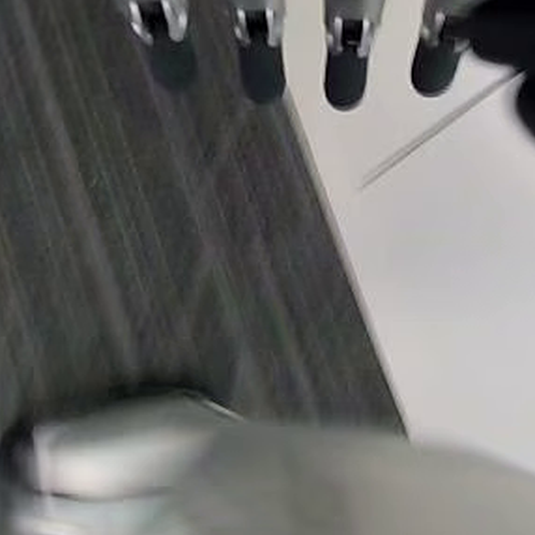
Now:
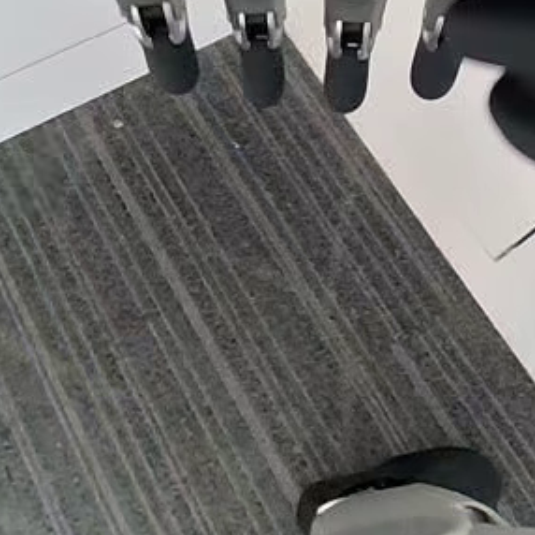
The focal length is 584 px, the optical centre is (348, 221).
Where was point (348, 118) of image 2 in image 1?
hidden
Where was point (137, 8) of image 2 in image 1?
on the gripper
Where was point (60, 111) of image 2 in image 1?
out of view
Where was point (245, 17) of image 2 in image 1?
on the gripper
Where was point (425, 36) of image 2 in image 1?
on the gripper
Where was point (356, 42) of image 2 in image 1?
on the gripper
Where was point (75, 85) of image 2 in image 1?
out of view
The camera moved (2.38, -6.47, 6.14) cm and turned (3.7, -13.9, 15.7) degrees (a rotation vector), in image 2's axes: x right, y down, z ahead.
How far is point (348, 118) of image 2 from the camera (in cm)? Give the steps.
Same point in image 1: hidden, so can't triangulate
Estimated depth ≈ 72.2 cm
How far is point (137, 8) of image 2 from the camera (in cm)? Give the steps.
Same point in image 1: it moves with the camera, so can't triangulate
Estimated depth ≈ 13.2 cm
